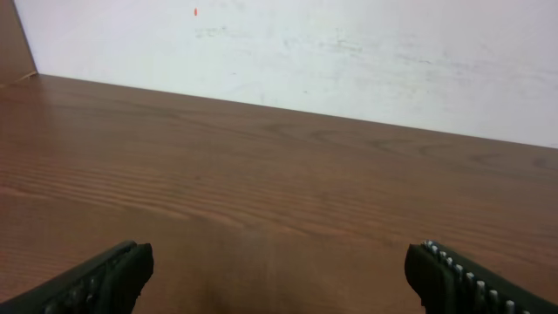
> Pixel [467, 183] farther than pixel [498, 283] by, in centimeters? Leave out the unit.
39.3
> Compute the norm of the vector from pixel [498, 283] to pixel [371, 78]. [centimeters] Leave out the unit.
55.4
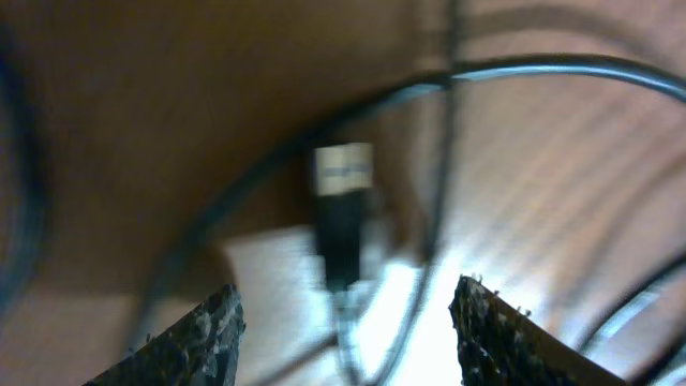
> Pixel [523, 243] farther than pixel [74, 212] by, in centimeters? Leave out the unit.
2.5
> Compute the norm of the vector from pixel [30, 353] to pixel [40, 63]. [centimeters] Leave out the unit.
7.6
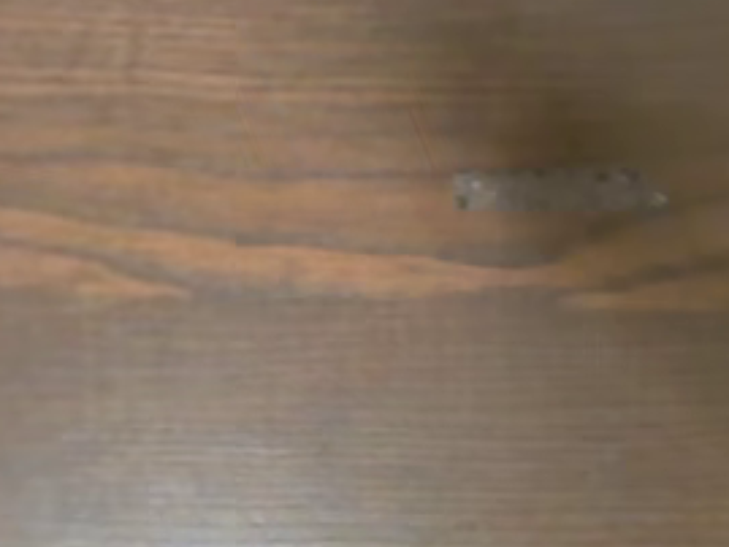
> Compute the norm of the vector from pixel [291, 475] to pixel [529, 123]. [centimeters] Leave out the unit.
16.2
